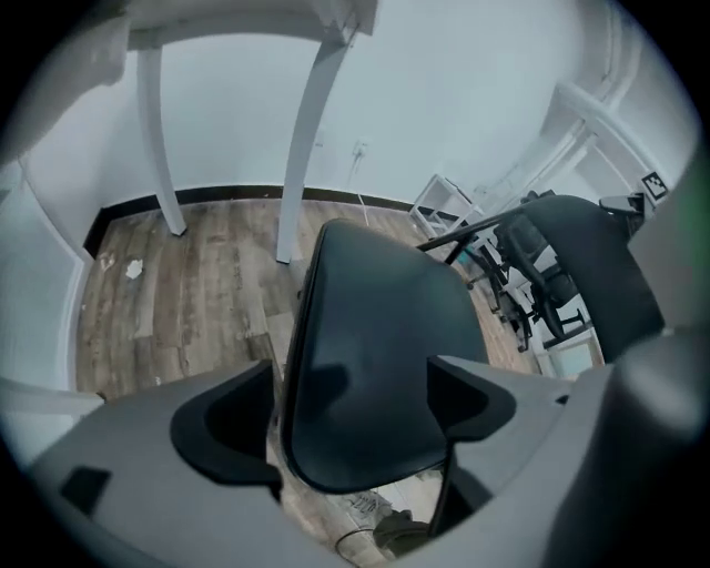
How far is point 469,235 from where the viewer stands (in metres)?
0.332

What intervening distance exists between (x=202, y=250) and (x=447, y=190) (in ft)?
6.002

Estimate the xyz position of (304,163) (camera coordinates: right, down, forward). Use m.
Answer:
(-0.116, -0.284, 0.345)

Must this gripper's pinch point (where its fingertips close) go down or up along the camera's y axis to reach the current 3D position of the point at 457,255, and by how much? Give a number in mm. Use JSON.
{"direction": "up", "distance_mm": 121}

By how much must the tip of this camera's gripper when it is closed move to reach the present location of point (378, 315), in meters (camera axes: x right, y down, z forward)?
(0.023, -0.012, 0.087)

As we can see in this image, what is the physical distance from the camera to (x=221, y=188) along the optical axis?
0.618 m

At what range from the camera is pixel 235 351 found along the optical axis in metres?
0.434

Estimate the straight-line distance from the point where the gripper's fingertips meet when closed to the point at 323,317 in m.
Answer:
0.069

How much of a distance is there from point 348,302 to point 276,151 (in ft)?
2.707

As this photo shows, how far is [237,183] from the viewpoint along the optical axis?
0.648 m

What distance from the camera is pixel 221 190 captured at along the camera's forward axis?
626 millimetres

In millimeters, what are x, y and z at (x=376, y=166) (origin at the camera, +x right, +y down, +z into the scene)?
(146, -704, 903)

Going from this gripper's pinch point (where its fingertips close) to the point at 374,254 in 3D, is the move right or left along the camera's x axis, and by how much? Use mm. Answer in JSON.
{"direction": "right", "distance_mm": 27}

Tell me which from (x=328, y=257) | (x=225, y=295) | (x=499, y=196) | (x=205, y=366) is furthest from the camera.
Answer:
(x=499, y=196)

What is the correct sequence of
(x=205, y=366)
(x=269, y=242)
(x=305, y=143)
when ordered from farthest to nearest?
(x=269, y=242) > (x=205, y=366) > (x=305, y=143)

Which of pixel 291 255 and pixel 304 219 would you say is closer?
pixel 291 255

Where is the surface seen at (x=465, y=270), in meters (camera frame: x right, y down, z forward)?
(1.021, -0.104, 1.349)

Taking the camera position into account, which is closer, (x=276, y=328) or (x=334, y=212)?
(x=276, y=328)

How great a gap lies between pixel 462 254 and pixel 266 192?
1.588 metres

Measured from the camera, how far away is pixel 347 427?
115 millimetres

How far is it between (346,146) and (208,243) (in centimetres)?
79.9

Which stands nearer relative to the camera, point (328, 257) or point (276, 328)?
point (328, 257)

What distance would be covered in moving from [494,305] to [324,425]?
1807mm

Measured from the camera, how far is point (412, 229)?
1.280 meters

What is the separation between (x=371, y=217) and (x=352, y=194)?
0.659 feet

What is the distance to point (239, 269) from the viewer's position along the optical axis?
56.5 cm

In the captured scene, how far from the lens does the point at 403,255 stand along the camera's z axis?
1.008ft
